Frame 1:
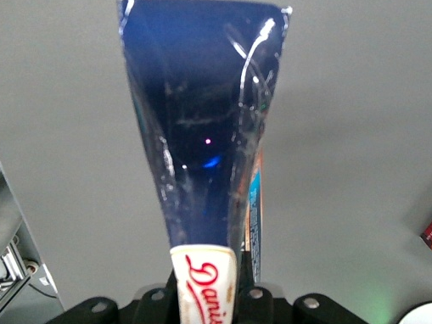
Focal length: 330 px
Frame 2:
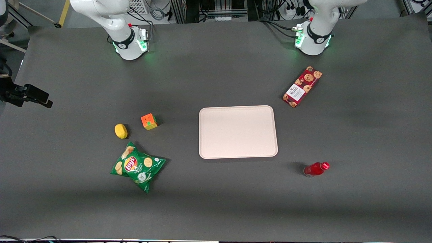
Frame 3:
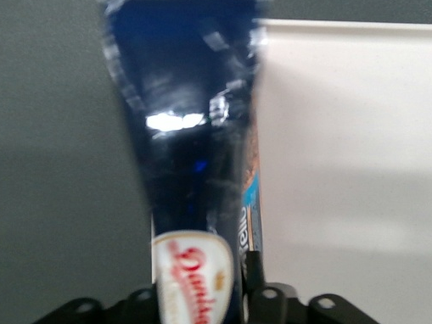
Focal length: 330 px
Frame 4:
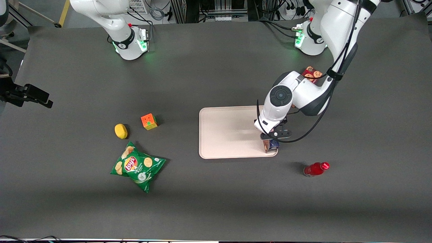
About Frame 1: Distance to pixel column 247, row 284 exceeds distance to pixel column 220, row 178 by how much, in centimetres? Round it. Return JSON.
{"result_cm": 4}
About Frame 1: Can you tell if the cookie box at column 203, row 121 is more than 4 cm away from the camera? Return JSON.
{"result": true}
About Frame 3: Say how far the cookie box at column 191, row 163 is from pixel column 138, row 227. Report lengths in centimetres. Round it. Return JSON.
{"result_cm": 16}
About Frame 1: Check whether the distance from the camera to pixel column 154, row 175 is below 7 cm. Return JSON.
{"result": false}
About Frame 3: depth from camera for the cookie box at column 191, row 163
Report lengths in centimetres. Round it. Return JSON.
{"result_cm": 8}
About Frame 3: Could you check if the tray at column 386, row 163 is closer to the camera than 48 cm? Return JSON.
{"result": true}
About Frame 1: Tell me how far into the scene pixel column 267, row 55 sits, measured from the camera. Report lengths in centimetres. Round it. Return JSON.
{"result_cm": 8}
